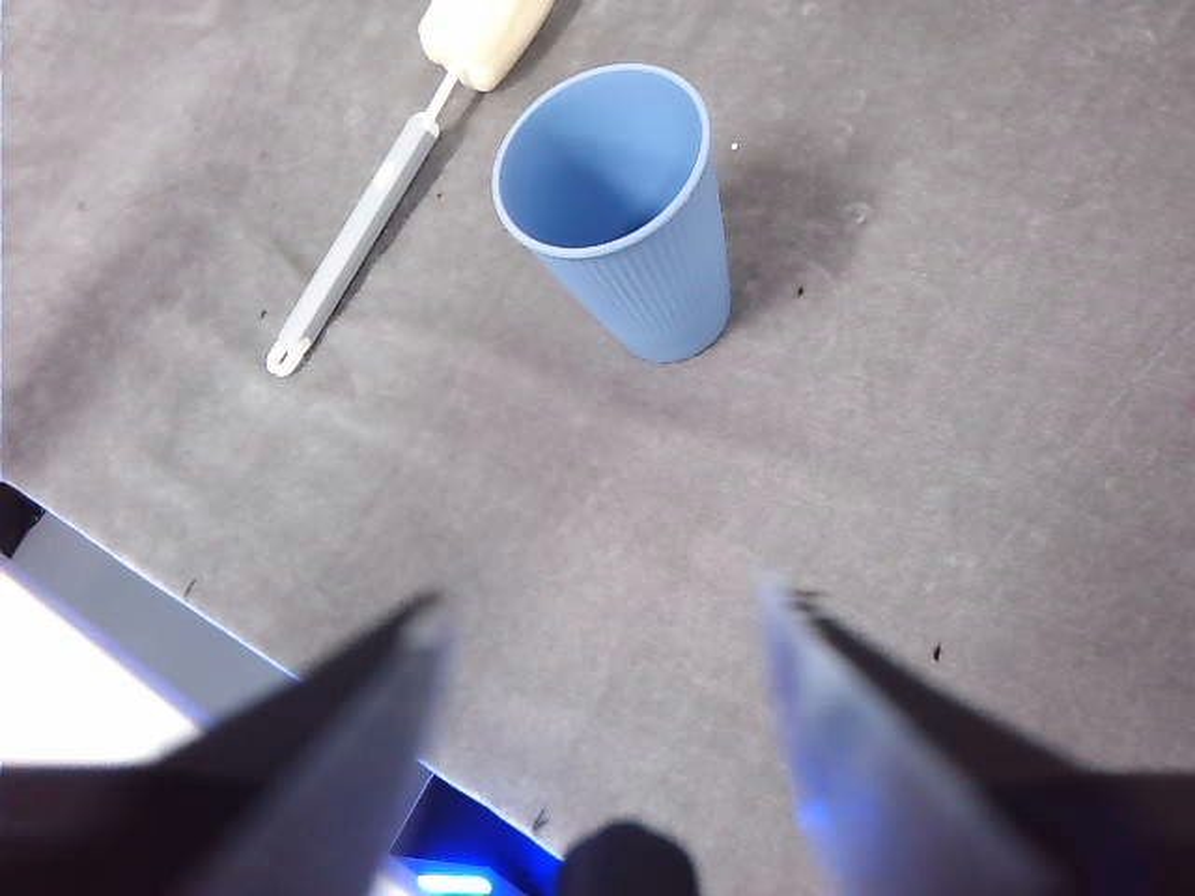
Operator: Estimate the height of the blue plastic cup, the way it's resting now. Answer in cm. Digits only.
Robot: 10.5
